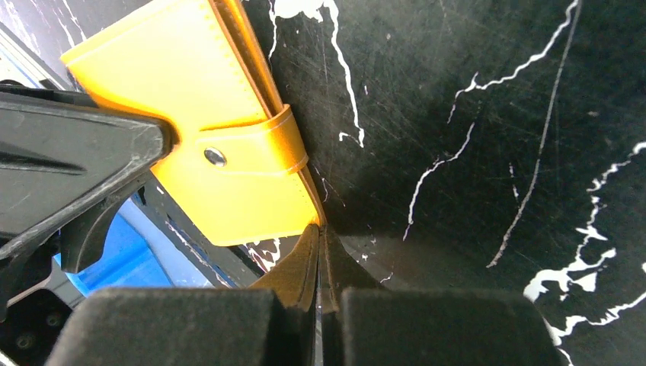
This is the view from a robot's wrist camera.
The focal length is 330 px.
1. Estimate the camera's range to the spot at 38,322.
That's 18.7 centimeters.
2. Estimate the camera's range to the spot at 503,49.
That's 6.9 centimeters.
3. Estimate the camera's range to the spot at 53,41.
That's 28.3 centimeters.
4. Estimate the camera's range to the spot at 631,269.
That's 7.5 centimeters.
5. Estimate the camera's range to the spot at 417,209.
That's 10.9 centimeters.
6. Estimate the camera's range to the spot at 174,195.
That's 15.9 centimeters.
